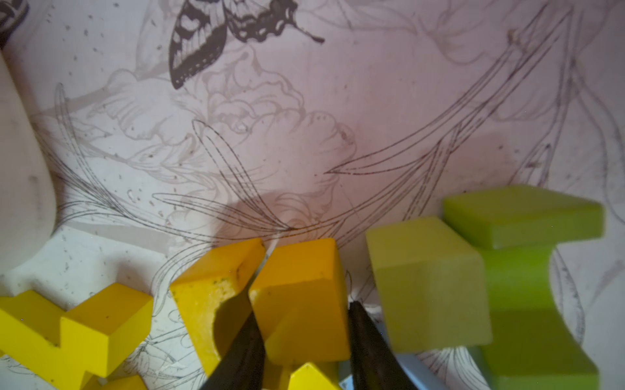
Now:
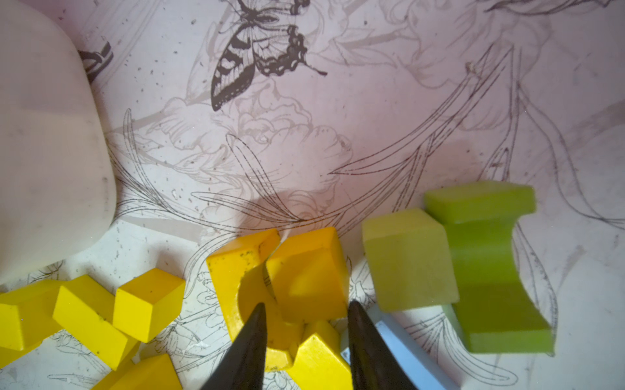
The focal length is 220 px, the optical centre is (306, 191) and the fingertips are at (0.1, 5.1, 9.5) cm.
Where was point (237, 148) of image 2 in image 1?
[208, 139]
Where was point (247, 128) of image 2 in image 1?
[220, 113]
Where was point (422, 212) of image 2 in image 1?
[440, 223]
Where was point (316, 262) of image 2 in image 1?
[313, 294]
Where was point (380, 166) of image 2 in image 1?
[390, 165]
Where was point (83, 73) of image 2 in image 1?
out of view
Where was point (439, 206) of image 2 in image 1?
[467, 221]
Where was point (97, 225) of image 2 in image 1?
[31, 236]
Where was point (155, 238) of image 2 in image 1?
[111, 247]
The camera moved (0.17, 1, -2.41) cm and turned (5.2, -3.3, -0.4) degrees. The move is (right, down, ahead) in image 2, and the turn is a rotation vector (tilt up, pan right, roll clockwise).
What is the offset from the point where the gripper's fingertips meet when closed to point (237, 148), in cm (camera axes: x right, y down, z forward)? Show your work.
In image 1: (208, 139)
Lens distortion: small
Corrected for the turn = (208, 139) rotated by (-5.2, 3.3, 0.4) degrees = (225, 160)
Shift in x = 225 - 237 = -12 px
Pixels from centre = 225 - 306 = -81 px
Depth = (focal length * move right - pixels from centre * move ahead) / shift = (220 * 0.17 - (-81) * (-2.41)) / (-12) = (37.4 - 195.21) / (-12) = -157.81 / (-12) = 13.2 cm
Right of the camera ~ -4.1 cm
Down from the camera ~ -2.4 cm
From the fingertips = (right, down, depth) - fingertips = (-4.1, -2.4, 13.2) - (0.1, 5.1, 9.5) = (-4.2, -7.5, 3.7) cm
Would the fingertips close on that exact spot? no
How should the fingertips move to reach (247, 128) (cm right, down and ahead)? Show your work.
In image 1: (220, 113)
Lens distortion: small
Corrected for the turn = (220, 113) rotated by (-5.2, 3.3, 0.4) degrees = (237, 136)
Shift in x = 237 - 247 = -10 px
Pixels from centre = 237 - 306 = -69 px
Depth = (focal length * move right - pixels from centre * move ahead) / shift = (220 * 0.17 - (-69) * (-2.41)) / (-10) = (37.4 - 166.29) / (-10) = -128.89 / (-10) = 12.9 cm
Right of the camera ~ -3.5 cm
Down from the camera ~ -3.4 cm
From the fingertips = (right, down, depth) - fingertips = (-3.5, -3.4, 12.9) - (0.1, 5.1, 9.5) = (-3.6, -8.5, 3.4) cm
Would the fingertips close on that exact spot? no
